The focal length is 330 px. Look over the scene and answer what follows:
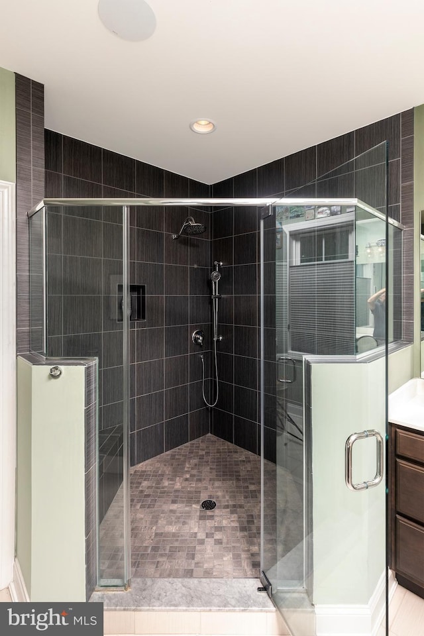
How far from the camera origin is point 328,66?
5.41 feet

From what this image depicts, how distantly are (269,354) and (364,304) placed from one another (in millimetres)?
676

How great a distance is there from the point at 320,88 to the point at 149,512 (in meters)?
2.72

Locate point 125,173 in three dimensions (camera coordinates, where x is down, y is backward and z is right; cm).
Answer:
(-117, -270, -70)

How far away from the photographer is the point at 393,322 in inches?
81.6

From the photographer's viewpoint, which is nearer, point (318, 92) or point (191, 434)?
point (318, 92)

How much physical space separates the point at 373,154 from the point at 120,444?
1530 millimetres

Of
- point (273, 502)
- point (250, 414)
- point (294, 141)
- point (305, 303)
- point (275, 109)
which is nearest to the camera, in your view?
point (305, 303)

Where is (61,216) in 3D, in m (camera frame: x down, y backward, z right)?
(-0.46, -1.52, -0.69)

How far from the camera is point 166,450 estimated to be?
9.98 ft

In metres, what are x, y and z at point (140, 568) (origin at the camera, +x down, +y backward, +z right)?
(1.26, -1.68, -0.36)

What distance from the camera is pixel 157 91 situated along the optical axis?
1848mm

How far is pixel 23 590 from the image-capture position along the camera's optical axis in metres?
1.51

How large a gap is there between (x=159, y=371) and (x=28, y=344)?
4.50 ft

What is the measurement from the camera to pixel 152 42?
4.87 feet

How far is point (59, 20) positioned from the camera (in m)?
1.37

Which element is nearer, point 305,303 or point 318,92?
point 305,303

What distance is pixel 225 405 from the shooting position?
328 centimetres

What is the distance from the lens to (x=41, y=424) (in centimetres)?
146

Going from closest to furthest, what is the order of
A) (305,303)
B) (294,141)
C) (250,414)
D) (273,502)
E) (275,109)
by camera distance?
(305,303)
(273,502)
(275,109)
(294,141)
(250,414)

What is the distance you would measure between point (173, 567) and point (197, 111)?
2556mm

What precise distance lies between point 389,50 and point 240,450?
2964mm

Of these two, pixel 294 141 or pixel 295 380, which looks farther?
pixel 294 141
